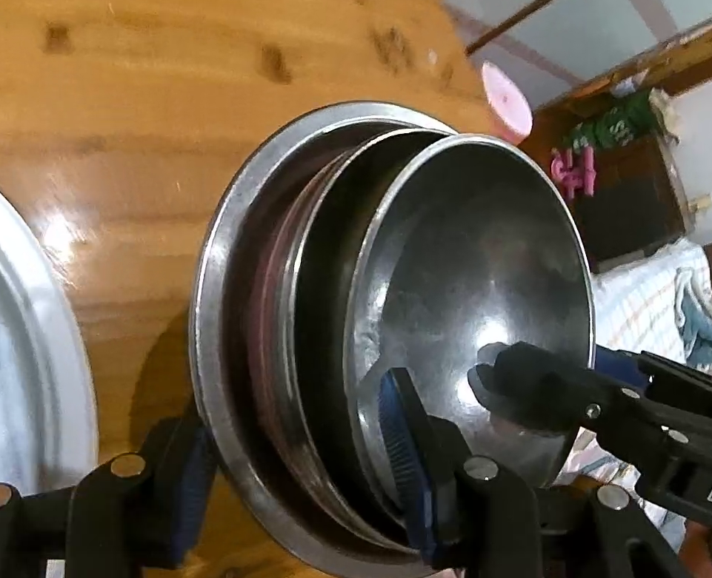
Tell me how far into the scene the nested steel bowls seen at 397,328 sits, measured from the camera. Report lengths in millimeters. No need to be exact.

145 mm

Which one is deeper in the image, the point at 2,331 or the wooden table seen at 79,8?

the wooden table seen at 79,8

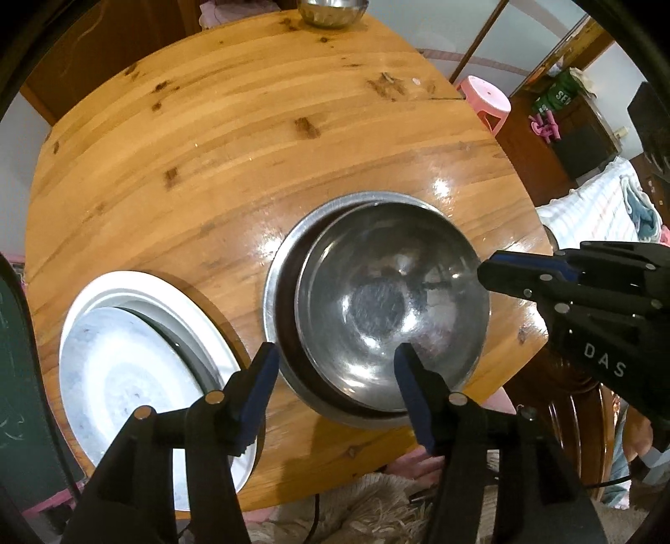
Tell me how far into the scene the point at 151,132 sits, measured from the camera. Report lengths in millimeters. No need to be exact.

199 mm

Which one is deeper in the image, the round wooden table seen at 251,146 or the large steel bowl seen at 389,306?

the round wooden table

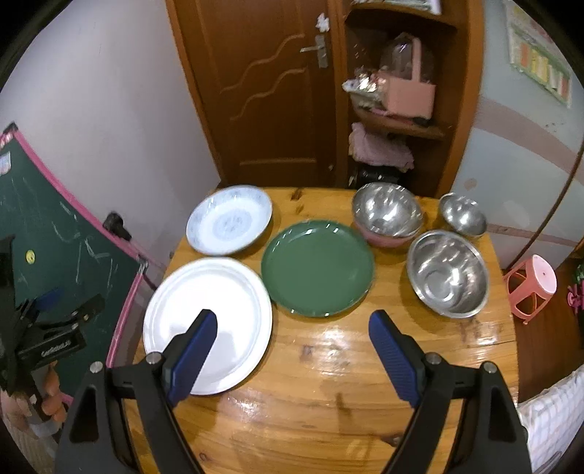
Tell me how far into the scene the point at 281,124 sits, measured from the camera. Report lengths in millimeters. No need to be exact.

1207 mm

Which one is deeper in the image, the point at 174,202 or the worktop seen at 329,383?

the point at 174,202

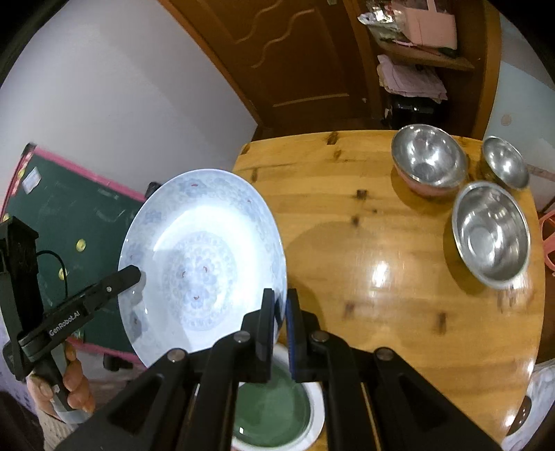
Tell me how far into the scene the pale blue patterned plate seen at 201,264 sits, measured from the camera. Report lengths in millimeters. No need to be exact.

167 mm

Which one is deeper in the image, the point at 142,292 or the point at 416,329?

the point at 416,329

